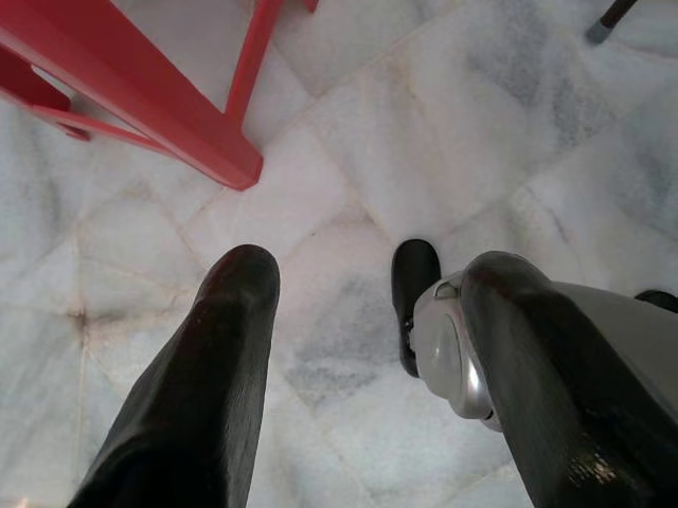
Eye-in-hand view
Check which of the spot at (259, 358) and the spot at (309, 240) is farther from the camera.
The spot at (309, 240).

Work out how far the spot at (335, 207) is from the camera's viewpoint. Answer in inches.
Roughly 25.6 in.

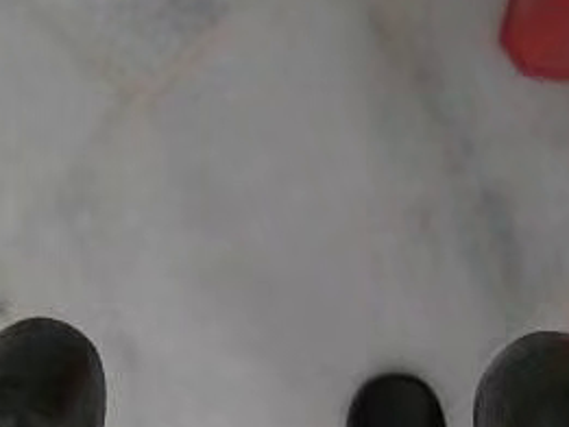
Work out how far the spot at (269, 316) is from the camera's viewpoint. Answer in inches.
Roughly 25.2 in.

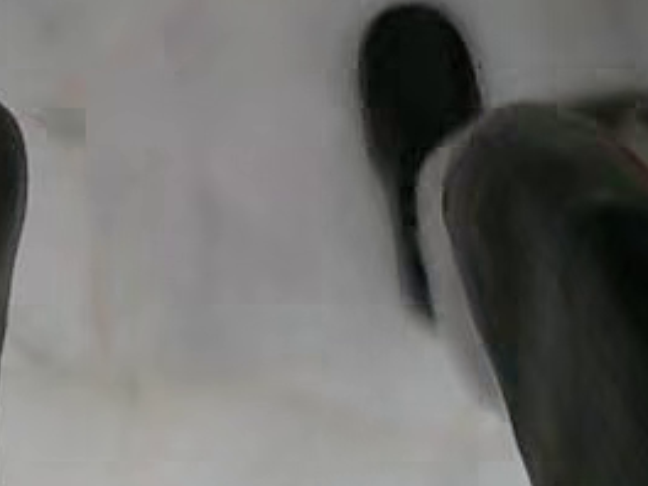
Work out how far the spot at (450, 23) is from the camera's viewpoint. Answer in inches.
Roughly 24.8 in.

